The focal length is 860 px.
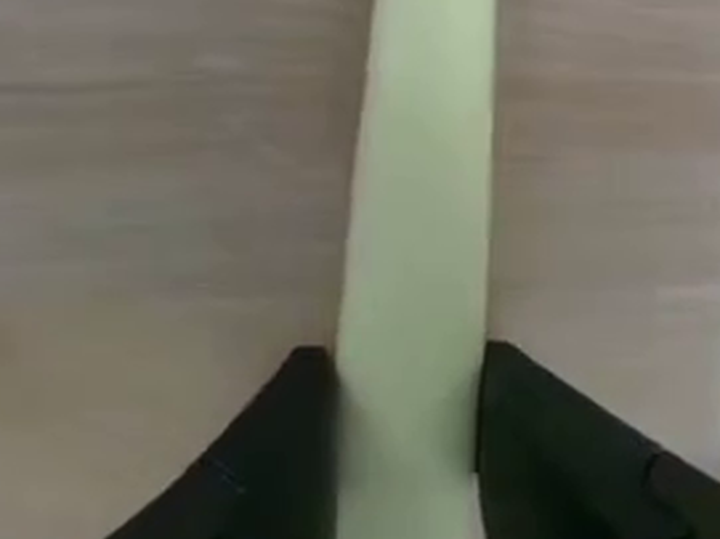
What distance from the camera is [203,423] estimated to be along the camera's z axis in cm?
9.5

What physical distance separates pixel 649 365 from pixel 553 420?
0.85 inches

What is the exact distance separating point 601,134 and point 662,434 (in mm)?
39

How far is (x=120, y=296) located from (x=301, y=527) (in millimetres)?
35

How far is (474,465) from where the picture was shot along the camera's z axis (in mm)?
101

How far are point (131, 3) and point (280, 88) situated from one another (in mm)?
16

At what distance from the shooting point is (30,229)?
0.084 meters

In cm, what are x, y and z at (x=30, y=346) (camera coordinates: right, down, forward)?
(-3.4, 0.8, 8.9)

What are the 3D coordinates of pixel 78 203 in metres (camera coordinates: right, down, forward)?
(-0.028, -0.007, 0.084)

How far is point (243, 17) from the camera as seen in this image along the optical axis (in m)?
0.080

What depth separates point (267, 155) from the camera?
85 millimetres

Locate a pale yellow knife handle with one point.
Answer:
(418, 171)

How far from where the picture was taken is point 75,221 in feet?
0.278

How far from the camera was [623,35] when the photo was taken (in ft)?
0.279

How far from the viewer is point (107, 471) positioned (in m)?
0.096
